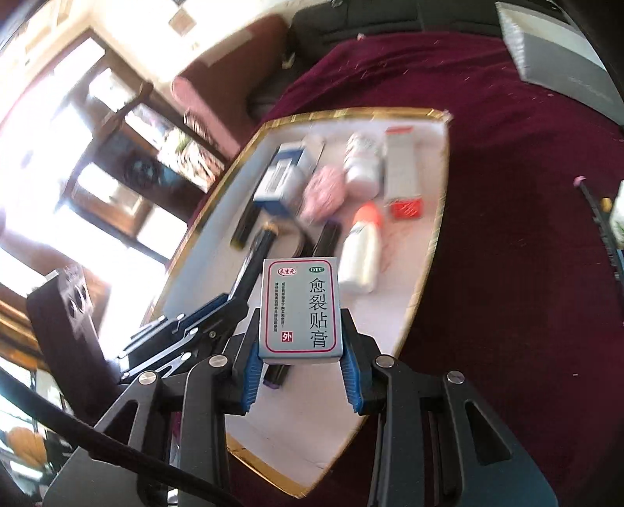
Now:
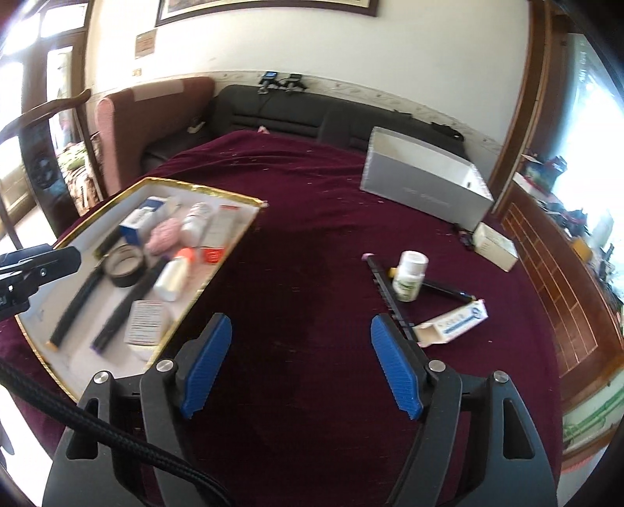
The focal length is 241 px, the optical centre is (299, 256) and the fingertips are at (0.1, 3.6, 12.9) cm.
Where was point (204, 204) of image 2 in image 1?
[362, 135]
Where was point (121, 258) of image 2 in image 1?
[272, 239]
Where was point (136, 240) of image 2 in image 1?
[284, 210]
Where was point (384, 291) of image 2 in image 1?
[606, 237]
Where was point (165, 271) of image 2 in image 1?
[348, 252]
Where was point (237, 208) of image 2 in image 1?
[408, 129]
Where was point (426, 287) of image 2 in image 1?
out of view
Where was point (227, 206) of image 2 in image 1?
[393, 129]
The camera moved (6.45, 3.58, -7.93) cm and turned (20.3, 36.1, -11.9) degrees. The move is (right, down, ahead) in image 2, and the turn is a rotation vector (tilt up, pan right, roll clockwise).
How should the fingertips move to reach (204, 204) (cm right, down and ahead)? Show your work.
Same point in image 1: (362, 135)
Lens distortion: too large to triangulate
Depth ≈ 30.3 cm
Right of the camera ≈ -12.9 cm
Down from the camera ≈ -6.9 cm
Offset = (right, down, depth) − fingertips = (-12.9, -6.9, 30.3) − (0.1, 3.6, 12.9) = (-13.0, -10.5, 17.4) cm
If I closed now, would that point be between the fingertips? no
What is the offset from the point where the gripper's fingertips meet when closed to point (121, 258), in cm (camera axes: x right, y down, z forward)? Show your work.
Same point in image 1: (272, 239)
Lens distortion: too large to triangulate
Depth ≈ 24.6 cm
Right of the camera ≈ -22.7 cm
Down from the camera ≈ 0.3 cm
Offset = (right, down, depth) − fingertips = (-22.7, 0.3, 24.6) − (0.1, 3.6, 12.9) = (-22.8, -3.3, 11.7) cm
If I closed now, would that point be between the fingertips? no
